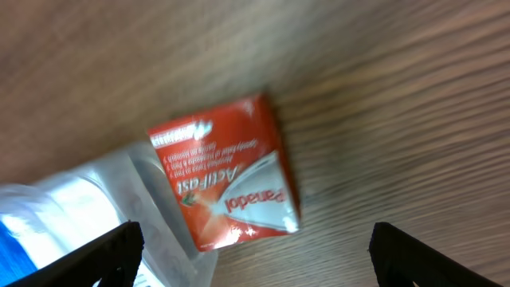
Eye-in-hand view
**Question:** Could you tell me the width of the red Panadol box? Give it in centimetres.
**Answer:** 6.7

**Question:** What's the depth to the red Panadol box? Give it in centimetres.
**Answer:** 13.9

